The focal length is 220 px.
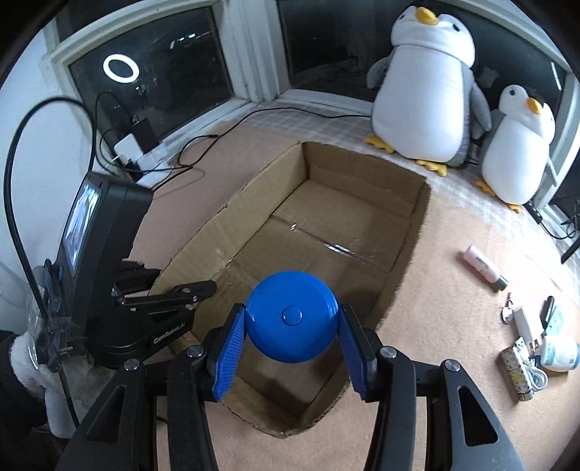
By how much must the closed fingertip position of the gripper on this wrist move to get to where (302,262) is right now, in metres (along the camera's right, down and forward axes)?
(0.011, -0.025, 0.102)

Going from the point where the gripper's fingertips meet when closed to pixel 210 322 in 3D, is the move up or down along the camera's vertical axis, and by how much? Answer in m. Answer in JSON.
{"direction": "down", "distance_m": 0.035}

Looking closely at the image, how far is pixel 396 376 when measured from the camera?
0.200 ft

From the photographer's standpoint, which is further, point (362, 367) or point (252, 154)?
point (252, 154)

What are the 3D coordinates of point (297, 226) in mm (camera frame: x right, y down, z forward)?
(7, -29, 255)

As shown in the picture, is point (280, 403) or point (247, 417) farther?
point (280, 403)

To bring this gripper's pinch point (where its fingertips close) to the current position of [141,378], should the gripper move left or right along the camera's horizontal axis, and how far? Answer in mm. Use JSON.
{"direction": "left", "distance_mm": 55}

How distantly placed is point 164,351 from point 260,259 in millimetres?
152

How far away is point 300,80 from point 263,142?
0.929 feet

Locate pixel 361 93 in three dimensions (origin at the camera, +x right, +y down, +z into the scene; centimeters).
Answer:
(16.4, -36.8, 40.4)

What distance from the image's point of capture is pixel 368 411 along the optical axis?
0.151 m

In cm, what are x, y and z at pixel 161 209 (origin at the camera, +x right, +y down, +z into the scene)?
(-21.4, -7.0, 32.1)

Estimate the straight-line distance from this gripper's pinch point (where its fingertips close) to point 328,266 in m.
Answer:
0.104

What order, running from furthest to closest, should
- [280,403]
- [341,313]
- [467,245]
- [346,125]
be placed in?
1. [346,125]
2. [467,245]
3. [280,403]
4. [341,313]

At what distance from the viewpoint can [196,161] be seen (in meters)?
0.380

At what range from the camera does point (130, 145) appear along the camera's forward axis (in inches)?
12.08

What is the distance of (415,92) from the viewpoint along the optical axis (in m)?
0.223

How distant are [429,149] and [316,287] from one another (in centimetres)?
31.0

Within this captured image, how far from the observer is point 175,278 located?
0.596 feet

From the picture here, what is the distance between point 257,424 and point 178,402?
0.086 meters

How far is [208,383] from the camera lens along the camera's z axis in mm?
64

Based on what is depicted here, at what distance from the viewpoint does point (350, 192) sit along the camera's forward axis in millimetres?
269

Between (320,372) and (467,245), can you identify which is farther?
(467,245)

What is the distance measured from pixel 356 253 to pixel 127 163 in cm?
41.7

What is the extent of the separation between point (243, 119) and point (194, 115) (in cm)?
13.7

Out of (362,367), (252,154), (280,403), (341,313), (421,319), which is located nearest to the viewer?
(362,367)

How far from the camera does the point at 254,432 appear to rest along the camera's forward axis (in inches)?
5.95
